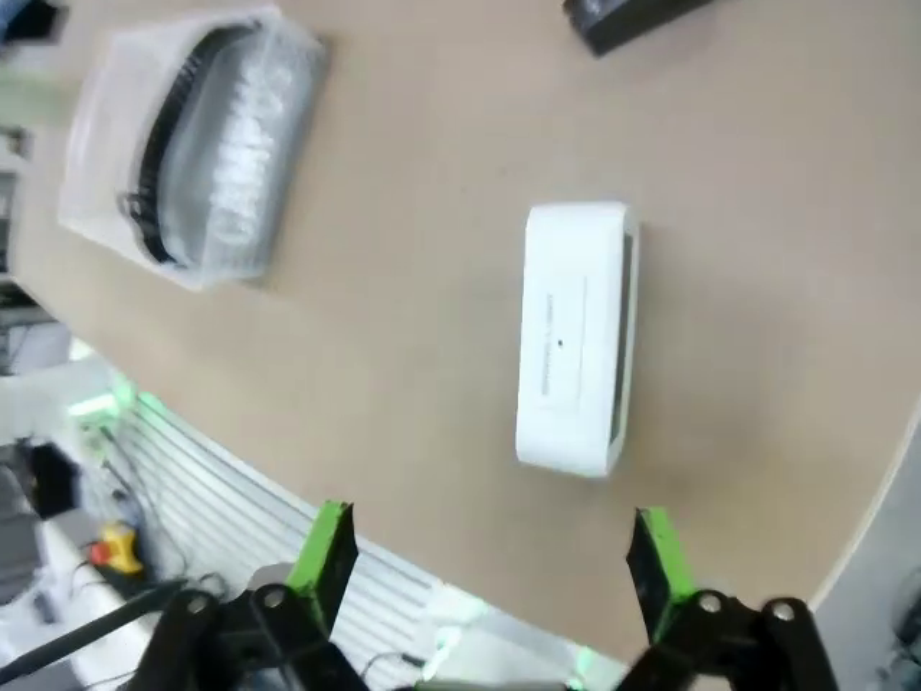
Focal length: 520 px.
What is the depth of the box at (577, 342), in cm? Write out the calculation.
Actual span ≈ 13.2 cm
Opposite edges: (571, 473), (584, 203)
Span in pixels = √((584 - 571)² + (473 - 203)²) = 270 px
Distance = focal length × actual span / span in pixels = 520 × 13.2 / 270 = 25.4 cm
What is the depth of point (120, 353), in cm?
51.4
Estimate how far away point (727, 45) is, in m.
0.247
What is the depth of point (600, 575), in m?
0.322
